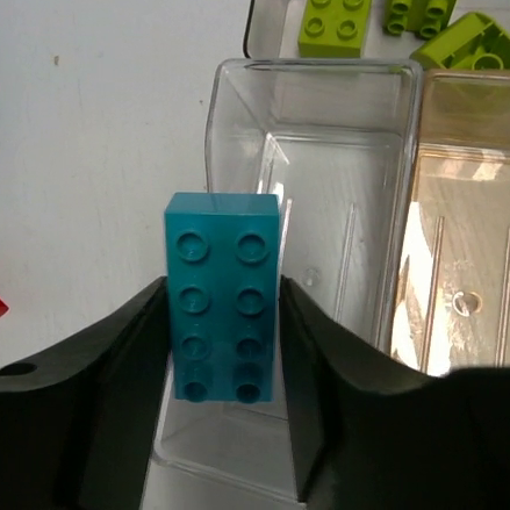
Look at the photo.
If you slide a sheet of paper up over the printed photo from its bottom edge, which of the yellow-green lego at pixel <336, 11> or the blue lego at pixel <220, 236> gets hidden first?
the blue lego
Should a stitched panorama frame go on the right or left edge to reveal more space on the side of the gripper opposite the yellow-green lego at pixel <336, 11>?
left
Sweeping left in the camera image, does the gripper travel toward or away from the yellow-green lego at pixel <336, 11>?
away from
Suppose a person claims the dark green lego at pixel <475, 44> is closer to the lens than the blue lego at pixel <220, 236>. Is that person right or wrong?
wrong
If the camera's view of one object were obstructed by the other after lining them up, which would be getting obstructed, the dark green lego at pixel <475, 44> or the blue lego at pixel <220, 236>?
the dark green lego
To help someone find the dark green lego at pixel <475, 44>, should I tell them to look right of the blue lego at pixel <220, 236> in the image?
yes
